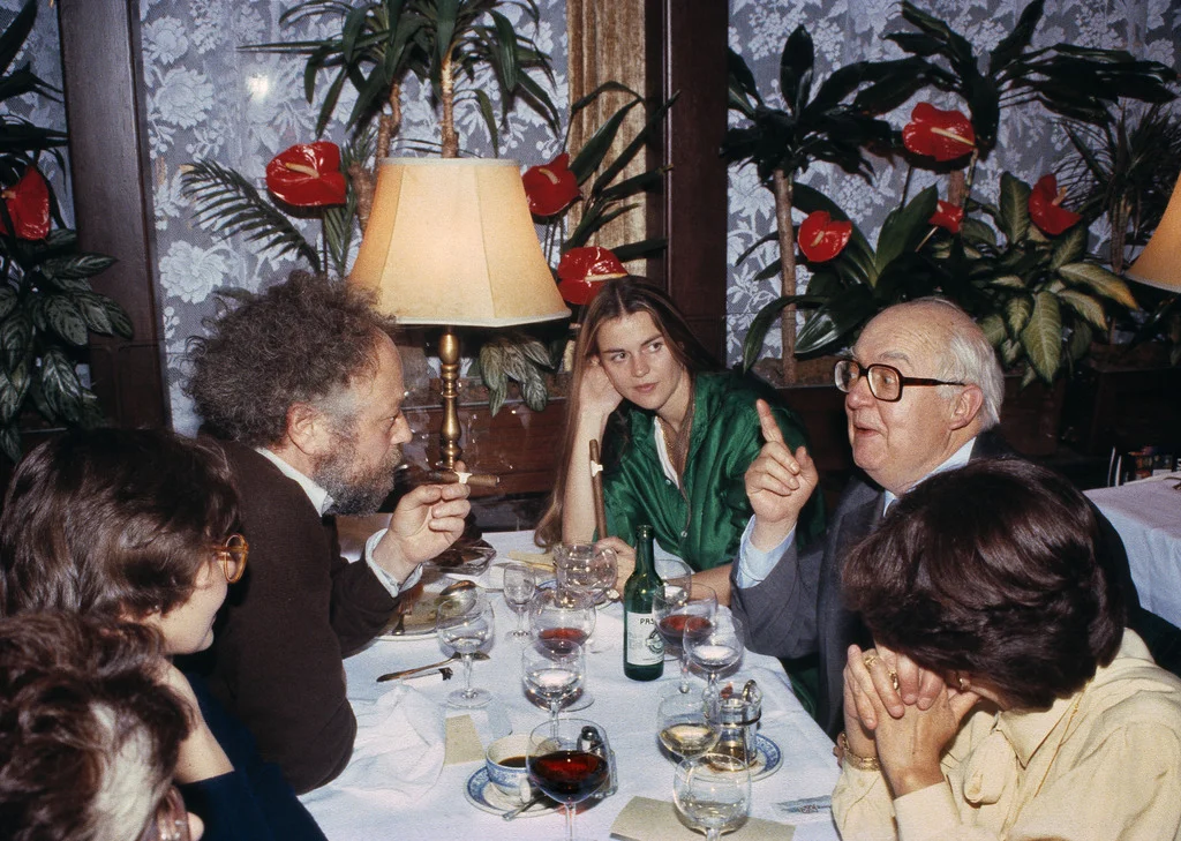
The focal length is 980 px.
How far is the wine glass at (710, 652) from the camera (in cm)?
162.8
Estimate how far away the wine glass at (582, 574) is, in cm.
204.9
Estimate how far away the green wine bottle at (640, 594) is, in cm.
177.4
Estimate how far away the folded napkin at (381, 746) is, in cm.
152.6
